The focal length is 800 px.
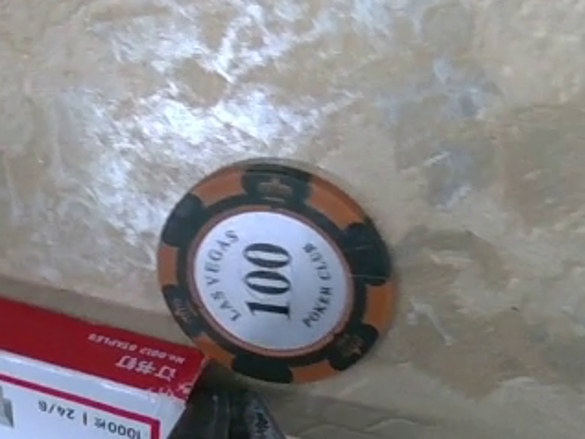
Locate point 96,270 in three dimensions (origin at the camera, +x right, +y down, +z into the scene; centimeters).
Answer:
(-3.6, 0.9, 14.4)

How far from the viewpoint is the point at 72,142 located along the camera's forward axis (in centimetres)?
13.4

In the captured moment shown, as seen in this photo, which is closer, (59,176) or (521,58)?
(521,58)

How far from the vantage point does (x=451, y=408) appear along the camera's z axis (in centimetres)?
13.7

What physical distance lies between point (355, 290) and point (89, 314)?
0.171 feet

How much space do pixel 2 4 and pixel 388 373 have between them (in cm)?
8.7

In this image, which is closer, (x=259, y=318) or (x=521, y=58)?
(x=521, y=58)

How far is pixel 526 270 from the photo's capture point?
0.404ft

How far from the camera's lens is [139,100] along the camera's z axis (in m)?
0.13

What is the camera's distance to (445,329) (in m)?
0.13

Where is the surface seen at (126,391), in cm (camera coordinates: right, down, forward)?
(-2.9, 3.0, 13.5)

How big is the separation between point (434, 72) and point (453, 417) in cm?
5.9

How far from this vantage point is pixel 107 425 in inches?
5.48

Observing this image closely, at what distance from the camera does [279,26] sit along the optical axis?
11.8 cm

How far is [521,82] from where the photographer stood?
11.3 cm

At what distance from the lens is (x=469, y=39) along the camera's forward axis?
112mm

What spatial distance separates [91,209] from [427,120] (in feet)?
0.19

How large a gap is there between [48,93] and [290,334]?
0.06 metres

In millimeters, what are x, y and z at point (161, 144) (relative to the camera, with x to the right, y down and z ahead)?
(-21, -12, 130)

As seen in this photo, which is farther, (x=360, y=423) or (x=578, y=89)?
(x=360, y=423)
